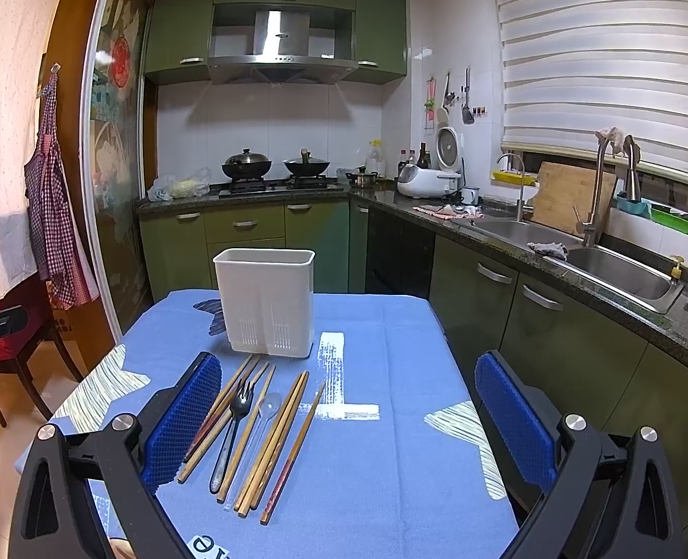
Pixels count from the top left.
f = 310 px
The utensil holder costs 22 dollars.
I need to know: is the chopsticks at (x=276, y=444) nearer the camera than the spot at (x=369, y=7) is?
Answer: Yes.
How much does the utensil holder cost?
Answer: 22 dollars
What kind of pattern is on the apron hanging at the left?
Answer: A checked pattern
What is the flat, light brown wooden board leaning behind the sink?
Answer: It is a cutting board.
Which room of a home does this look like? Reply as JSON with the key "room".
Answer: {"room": "kitchen"}
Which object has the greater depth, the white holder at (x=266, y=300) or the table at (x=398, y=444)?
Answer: white holder
